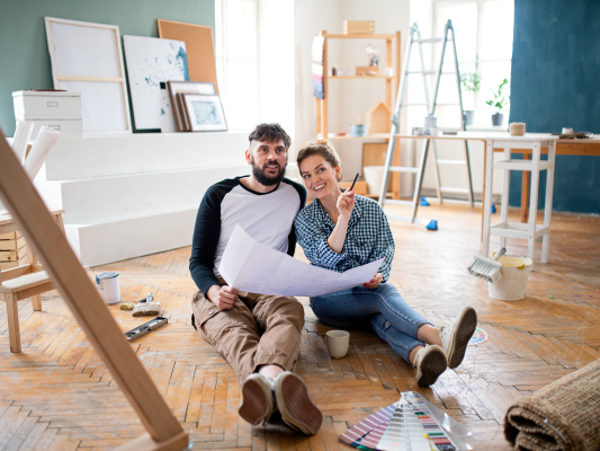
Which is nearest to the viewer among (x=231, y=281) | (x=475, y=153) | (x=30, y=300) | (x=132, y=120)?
(x=231, y=281)

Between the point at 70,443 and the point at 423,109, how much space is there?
242 inches

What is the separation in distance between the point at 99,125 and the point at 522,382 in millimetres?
3952

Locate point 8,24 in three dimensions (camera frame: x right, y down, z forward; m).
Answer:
(-2.18, -1.50, 4.15)

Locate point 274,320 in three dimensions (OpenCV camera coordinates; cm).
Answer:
(-10, 35, 205)

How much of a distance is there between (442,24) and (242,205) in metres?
5.33

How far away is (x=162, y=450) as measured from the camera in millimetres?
1320

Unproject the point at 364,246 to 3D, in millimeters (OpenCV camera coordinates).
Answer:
(276, 89, 2371)

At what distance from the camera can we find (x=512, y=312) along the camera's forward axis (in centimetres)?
280

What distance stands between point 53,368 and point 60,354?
0.46 ft

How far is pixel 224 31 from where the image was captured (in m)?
6.47

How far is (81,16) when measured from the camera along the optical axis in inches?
182

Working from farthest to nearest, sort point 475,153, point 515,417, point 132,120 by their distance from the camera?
point 475,153
point 132,120
point 515,417

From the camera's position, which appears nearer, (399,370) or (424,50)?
(399,370)

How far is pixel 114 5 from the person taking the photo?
4882 mm

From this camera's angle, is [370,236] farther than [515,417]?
Yes

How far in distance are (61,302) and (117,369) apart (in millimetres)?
1982

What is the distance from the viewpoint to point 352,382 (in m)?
2.04

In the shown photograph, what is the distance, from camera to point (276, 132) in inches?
91.9

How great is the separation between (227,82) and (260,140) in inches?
179

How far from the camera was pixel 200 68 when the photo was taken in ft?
18.5

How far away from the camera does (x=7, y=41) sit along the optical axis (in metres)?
4.16

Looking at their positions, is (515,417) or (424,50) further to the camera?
(424,50)
